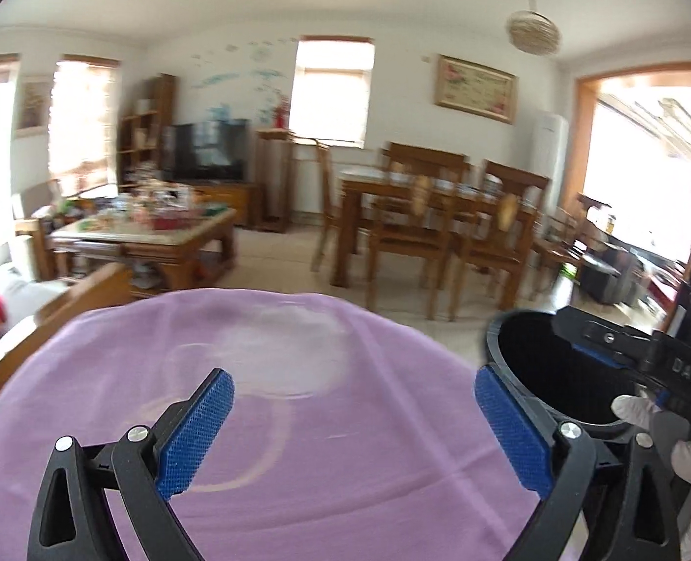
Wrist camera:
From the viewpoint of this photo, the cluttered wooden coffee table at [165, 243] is 4.8 ft away.
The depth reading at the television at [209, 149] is 10.3 ft.
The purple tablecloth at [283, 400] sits 0.9 ft from the camera.
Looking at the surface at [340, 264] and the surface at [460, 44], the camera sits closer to the surface at [340, 264].
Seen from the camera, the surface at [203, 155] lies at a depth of 10.4 ft.
